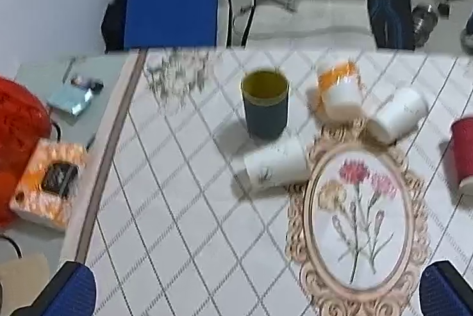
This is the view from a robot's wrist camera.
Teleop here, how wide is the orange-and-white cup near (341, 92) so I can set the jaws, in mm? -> Roughly 72 millimeters.
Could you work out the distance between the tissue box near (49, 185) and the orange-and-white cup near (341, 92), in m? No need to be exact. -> Roughly 0.49 meters.
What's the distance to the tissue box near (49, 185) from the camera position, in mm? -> Roughly 562 millimeters.
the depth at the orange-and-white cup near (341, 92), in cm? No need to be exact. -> Roughly 62 centimeters.
